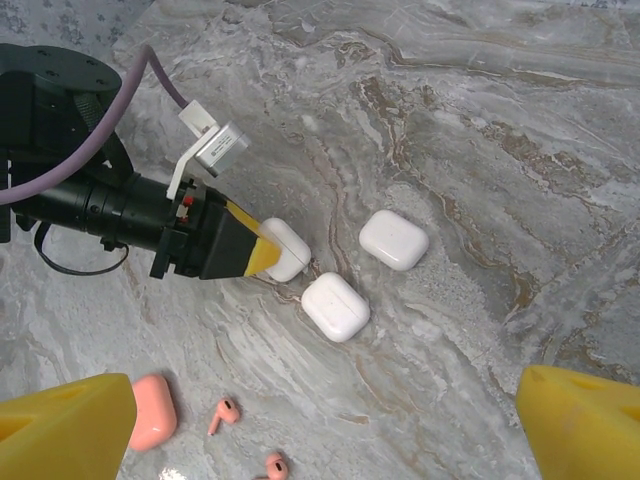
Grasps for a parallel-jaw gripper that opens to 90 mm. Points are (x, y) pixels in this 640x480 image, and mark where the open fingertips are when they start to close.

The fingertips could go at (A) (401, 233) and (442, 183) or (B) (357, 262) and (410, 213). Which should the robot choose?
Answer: B

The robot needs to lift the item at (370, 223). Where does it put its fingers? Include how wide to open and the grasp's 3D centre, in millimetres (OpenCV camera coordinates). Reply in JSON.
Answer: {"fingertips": [[370, 270], [415, 218]], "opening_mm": 65, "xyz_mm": [67, 3, 363]}

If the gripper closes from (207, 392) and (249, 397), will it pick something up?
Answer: No

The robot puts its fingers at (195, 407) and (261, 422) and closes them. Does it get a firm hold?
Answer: Yes

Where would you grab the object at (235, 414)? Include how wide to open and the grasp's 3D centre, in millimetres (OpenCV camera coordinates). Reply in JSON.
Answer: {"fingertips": [[204, 413], [248, 414]], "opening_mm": 42, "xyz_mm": [-82, 149, 334]}

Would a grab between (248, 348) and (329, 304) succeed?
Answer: No

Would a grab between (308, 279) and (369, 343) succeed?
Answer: Yes

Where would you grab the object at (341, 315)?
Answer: [[309, 335], [363, 284]]

